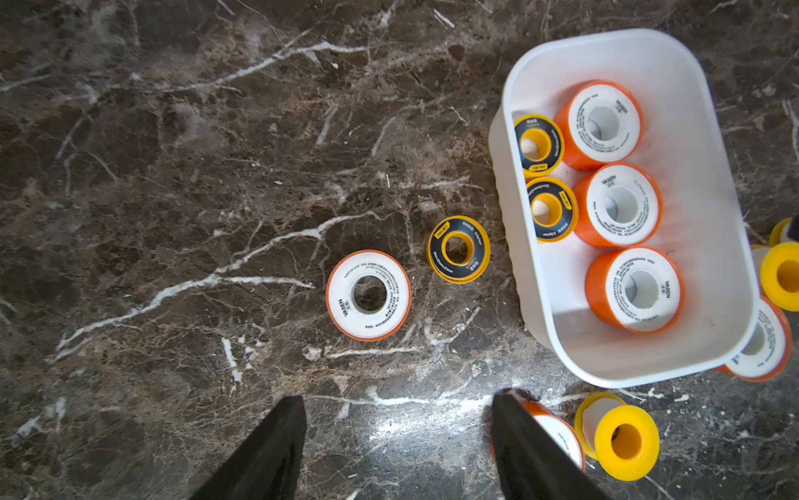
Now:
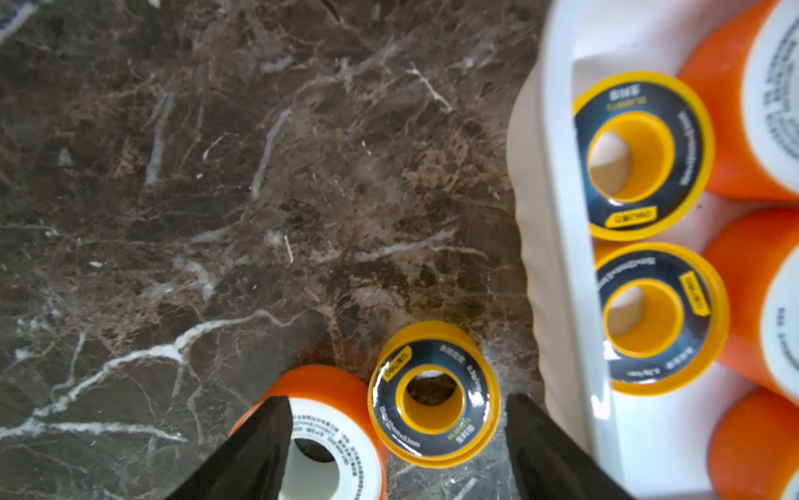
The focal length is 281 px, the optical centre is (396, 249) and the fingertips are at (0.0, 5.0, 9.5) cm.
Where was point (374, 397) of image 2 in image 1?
[430, 247]
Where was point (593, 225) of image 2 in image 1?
[524, 169]
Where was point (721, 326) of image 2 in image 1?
[576, 213]
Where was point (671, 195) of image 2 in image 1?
[551, 160]
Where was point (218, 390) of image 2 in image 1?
[339, 256]
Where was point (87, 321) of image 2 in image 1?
[265, 214]
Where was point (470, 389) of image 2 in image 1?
[476, 243]
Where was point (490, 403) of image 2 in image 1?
[485, 250]
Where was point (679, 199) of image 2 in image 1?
[554, 161]
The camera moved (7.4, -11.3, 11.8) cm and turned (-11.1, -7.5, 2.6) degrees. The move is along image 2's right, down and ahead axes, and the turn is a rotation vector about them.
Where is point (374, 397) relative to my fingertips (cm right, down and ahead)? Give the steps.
In image 1: (430, 247)
Lens distortion: small
Without the rotation = (430, 247) rotated by (11.1, 7.5, -2.6) degrees = (468, 188)
Shift in y = 188 - 397 = -209 px
Pixels from centre = 188 - 249 = -61 px
Depth = (focal length * move down - pixels from centre * move ahead) / shift = (281 * (-11.3) - (-61) * 11.8) / (-209) = (-3175.3 - (-719.8)) / (-209) = -2455.5 / (-209) = 11.7 cm
Right of the camera: about -0.9 cm
Down from the camera: about 5.8 cm
From the fingertips = (right, down, depth) - fingertips = (-0.9, 5.8, 11.7) - (0.0, 5.0, 9.5) = (-0.9, 0.8, 2.2) cm
Between the fingers? no
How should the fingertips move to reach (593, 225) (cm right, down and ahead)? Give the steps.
In image 1: (524, 169)
Lens distortion: small, but non-square pixels can throw off triangulation
Depth: about 10.3 cm
Right of the camera = (x - centre x) * depth / focal length = (593 - 396) * 10.3 / 281 = 7.2 cm
Down from the camera = (y - centre y) * depth / focal length = (225 - 249) * 10.3 / 281 = -0.9 cm
From the fingertips = (right, down, depth) - fingertips = (7.2, -0.9, 10.3) - (0.0, 5.0, 9.5) = (7.2, -5.9, 0.8) cm
Between the fingers? no
